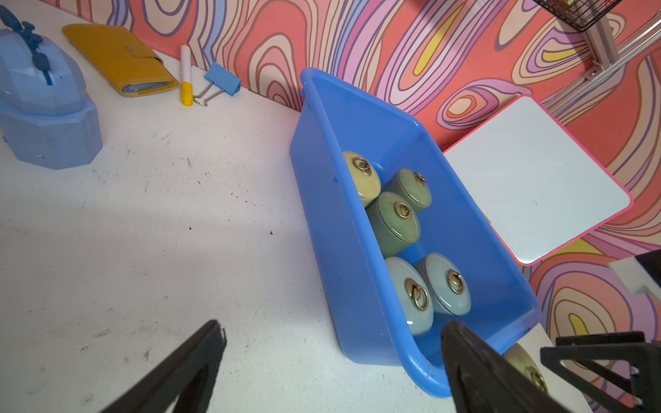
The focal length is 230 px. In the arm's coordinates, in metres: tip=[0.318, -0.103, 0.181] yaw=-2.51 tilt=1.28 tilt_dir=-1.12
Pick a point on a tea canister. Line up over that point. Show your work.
Tea canister: pixel (407, 280)
Spot straight below the gripper: (230, 388)
Gap right in the image ≈ 0.137 m
Gap up in the image ≈ 0.087 m
Image right, in the arm's axes = (cos(yaw), sin(yaw)) = (cos(-2.51), sin(-2.51)) = (-0.807, -0.590)
Image up, in the arm's axes = (-sin(yaw), cos(yaw)) = (0.590, -0.807)
Move = gap right · image right + gap up · image up = 0.137 · (-0.807, -0.590) + 0.087 · (0.590, -0.807) = (-0.059, -0.151) m
New position = tip + move = (0.318, -0.103) + (-0.059, -0.151) = (0.259, -0.254) m
Length of the move = √((-0.059)² + (-0.151)²) = 0.162 m
Lined up to begin with (within 0.02 m)? 0.162 ≥ 0.02, so no
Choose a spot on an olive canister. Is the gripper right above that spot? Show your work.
Olive canister: pixel (393, 220)
Spot straight below the gripper: (230, 388)
Gap right in the image ≈ 0.140 m
Gap up in the image ≈ 0.169 m
Image right, in the arm's axes = (cos(yaw), sin(yaw)) = (cos(-2.51), sin(-2.51)) = (-0.807, -0.590)
Image up, in the arm's axes = (-sin(yaw), cos(yaw)) = (0.590, -0.807)
Move = gap right · image right + gap up · image up = 0.140 · (-0.807, -0.590) + 0.169 · (0.590, -0.807) = (-0.013, -0.219) m
New position = tip + move = (0.318, -0.103) + (-0.013, -0.219) = (0.305, -0.322) m
Length of the move = √((-0.013)² + (-0.219)²) = 0.219 m
Lined up (within 0.02 m)? 0.219 ≥ 0.02, so no
